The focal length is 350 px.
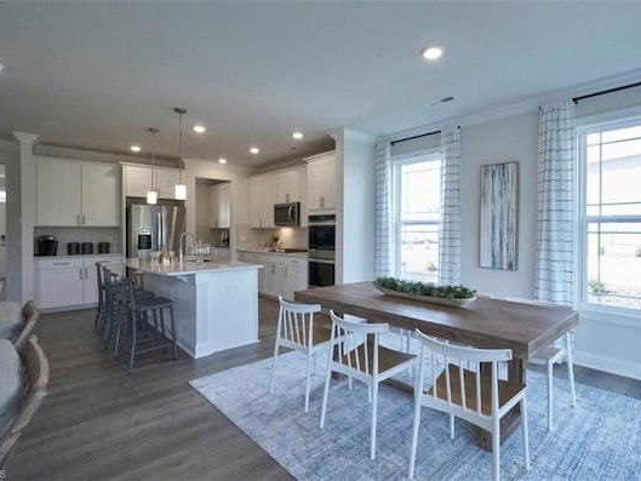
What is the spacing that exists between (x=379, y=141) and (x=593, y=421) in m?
4.12

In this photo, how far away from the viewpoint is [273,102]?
3864 mm

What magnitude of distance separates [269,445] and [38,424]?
161 cm

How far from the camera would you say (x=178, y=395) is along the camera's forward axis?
2.91m

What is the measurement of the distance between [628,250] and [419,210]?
2391 mm

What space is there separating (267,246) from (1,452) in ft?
21.8

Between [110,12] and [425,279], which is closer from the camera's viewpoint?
[110,12]

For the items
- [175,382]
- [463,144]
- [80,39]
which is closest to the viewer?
[80,39]

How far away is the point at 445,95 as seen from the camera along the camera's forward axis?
358 centimetres

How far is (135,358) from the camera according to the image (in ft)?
12.1

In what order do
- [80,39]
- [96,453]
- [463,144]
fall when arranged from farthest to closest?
[463,144] → [80,39] → [96,453]

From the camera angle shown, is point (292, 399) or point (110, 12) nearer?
point (110, 12)

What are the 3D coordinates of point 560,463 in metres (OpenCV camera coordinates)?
(1.37, 1.27, 1.93)

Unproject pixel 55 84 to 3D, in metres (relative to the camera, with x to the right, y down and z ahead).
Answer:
(-2.46, -1.46, 3.48)

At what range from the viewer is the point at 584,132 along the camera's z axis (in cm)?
334

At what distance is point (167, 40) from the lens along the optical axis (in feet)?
8.66

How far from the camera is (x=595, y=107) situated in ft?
10.6

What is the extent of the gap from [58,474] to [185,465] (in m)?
0.66

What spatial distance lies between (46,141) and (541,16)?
6661mm

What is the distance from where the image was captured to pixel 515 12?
7.13 ft

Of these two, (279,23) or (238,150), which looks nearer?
(279,23)

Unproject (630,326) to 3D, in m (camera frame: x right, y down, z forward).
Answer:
(2.85, 0.79, 3.06)

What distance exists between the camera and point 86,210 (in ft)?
20.3
